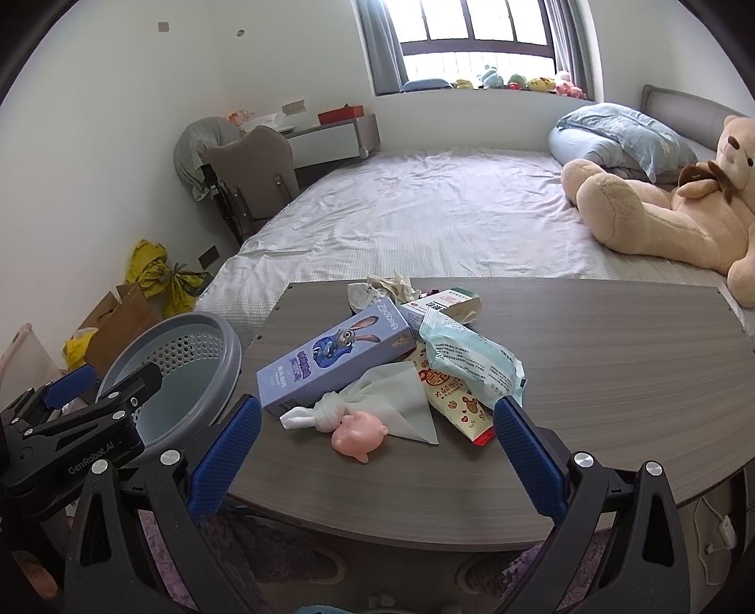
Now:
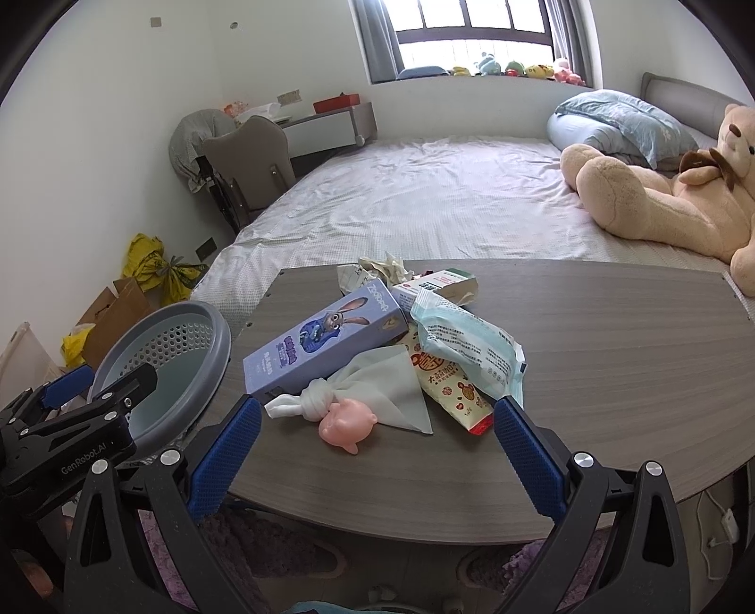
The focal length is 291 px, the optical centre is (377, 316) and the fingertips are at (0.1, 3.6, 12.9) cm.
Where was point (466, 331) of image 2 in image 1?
[470, 350]
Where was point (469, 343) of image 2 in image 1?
[473, 361]
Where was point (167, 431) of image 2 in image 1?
[179, 440]
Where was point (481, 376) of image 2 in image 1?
[484, 391]
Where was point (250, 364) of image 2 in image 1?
[264, 377]
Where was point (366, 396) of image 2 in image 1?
[377, 409]
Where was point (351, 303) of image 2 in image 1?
[362, 321]
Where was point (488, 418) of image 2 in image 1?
[490, 429]
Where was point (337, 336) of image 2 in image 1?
[350, 353]
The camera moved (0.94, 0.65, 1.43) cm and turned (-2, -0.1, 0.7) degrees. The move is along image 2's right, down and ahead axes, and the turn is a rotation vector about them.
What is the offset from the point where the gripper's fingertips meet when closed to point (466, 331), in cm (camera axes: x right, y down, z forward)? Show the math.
In image 1: (470, 350)
Lens distortion: small
Corrected for the turn = (470, 350) rotated by (2, 0.1, -0.7) degrees = (471, 339)
Parallax in y = 339 - 331 = 8 px, too small to triangulate
Estimated depth: about 20.2 cm
Right of the camera: about 6.4 cm
Down from the camera: about 1.1 cm
Offset = (right, down, depth) - fingertips = (6.4, 1.1, 20.2) - (0.1, 3.6, 12.9) = (6.3, -2.5, 7.3) cm
Between the fingers? no
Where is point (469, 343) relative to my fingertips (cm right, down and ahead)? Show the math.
In image 1: (473, 361)
Lens distortion: small
Corrected for the turn = (473, 361) rotated by (2, 0.1, -0.7) degrees = (474, 350)
Parallax in y = 350 - 343 = 7 px, too small to triangulate
Estimated depth: about 19.7 cm
Right of the camera: about 6.4 cm
Down from the camera: about 1.9 cm
Offset = (right, down, depth) - fingertips = (6.4, 1.9, 19.7) - (0.1, 3.6, 12.9) = (6.3, -1.7, 6.8) cm
Between the fingers? no
